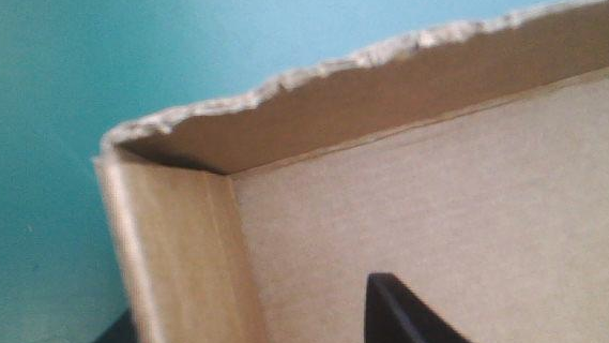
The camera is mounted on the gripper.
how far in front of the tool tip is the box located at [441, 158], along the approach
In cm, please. 6.4 centimeters
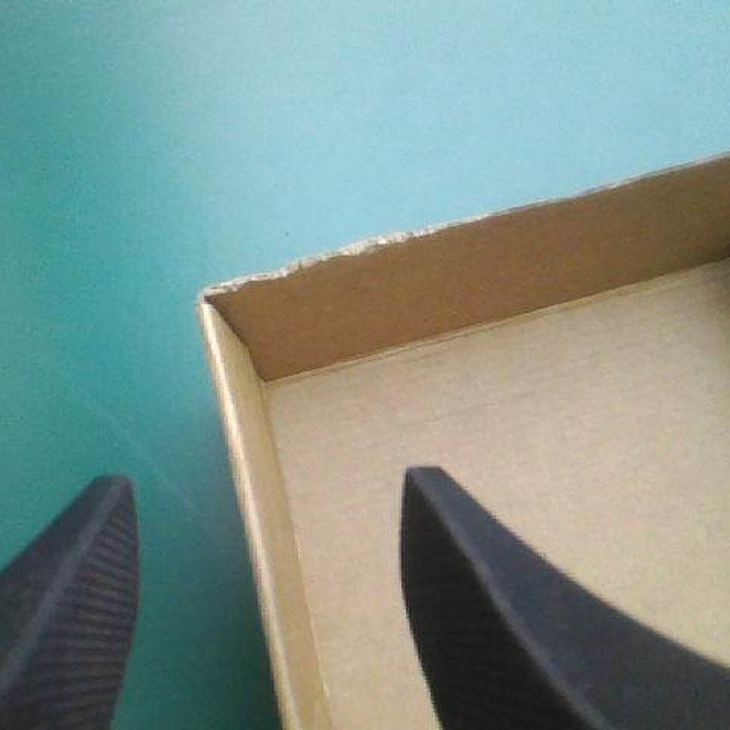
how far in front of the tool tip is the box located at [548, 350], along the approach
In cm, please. 16.2 centimeters
